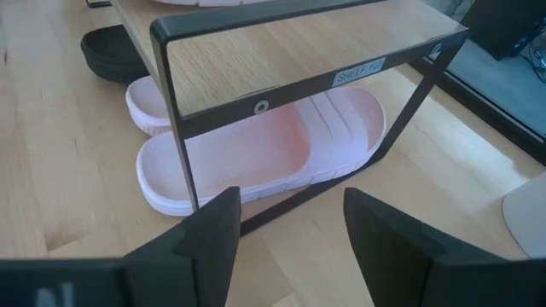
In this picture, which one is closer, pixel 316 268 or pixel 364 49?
pixel 364 49

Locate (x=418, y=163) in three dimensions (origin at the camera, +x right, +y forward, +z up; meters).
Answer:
(0.159, 0.301, -0.010)

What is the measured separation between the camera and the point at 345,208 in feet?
0.347

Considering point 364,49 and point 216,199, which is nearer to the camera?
point 216,199

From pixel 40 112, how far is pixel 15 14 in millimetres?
198

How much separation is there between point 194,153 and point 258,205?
0.073 metres

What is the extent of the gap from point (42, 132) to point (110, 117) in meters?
0.059

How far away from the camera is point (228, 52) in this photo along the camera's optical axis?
0.108 meters

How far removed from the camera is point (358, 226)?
0.093m

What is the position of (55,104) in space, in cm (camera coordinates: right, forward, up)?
(-22.3, 28.3, 5.1)

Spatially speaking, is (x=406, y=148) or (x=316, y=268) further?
(x=406, y=148)

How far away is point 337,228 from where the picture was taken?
0.242m

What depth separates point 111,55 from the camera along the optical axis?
295mm

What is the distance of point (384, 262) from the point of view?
0.078 metres

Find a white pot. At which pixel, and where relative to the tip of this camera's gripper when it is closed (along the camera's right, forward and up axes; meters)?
(528, 212), offset (0.225, 0.143, -0.036)

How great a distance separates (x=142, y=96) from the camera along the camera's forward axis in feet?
0.891

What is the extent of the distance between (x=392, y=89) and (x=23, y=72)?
44.3cm

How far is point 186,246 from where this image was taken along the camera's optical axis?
0.061 meters
